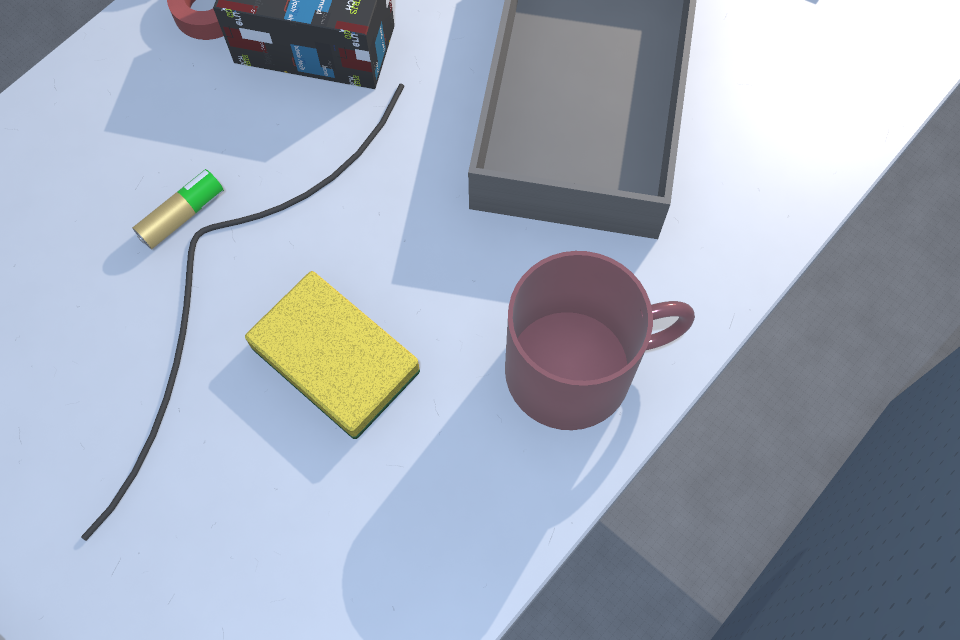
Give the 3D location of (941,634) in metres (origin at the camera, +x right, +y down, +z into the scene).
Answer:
(0.291, 0.198, 0.644)

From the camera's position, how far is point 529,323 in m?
0.73

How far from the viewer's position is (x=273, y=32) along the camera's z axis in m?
0.77

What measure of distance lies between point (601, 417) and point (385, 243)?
208 mm

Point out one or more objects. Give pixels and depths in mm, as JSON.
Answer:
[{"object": "sponge", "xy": [333, 354], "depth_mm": 708}, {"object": "mug", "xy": [581, 337], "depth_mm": 734}]

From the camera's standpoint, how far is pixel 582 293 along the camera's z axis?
70.6cm

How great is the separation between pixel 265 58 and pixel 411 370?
29.0cm

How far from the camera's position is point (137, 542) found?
0.69m

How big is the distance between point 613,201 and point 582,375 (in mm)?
125

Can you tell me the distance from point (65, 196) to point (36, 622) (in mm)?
315

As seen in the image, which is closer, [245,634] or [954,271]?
[245,634]

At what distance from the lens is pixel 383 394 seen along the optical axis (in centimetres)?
69.7

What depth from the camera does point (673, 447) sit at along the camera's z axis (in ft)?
5.50

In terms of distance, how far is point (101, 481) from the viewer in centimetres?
70.1

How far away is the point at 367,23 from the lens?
75.5 centimetres

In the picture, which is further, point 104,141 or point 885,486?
point 885,486

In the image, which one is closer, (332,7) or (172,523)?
(172,523)

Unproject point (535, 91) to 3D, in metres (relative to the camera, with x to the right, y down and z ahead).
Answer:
(0.044, -0.181, 0.812)
